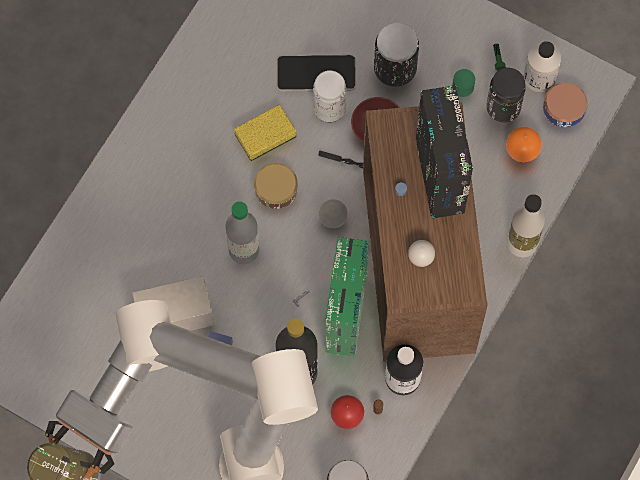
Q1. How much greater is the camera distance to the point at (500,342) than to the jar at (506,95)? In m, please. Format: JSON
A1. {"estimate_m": 0.82}

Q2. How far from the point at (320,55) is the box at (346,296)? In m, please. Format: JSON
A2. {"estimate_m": 0.61}

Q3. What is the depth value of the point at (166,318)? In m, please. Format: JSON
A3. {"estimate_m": 3.63}

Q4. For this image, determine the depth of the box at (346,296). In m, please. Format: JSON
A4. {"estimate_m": 3.85}

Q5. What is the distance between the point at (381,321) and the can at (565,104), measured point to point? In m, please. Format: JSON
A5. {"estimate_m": 0.57}

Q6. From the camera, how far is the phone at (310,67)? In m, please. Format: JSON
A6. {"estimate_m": 4.22}

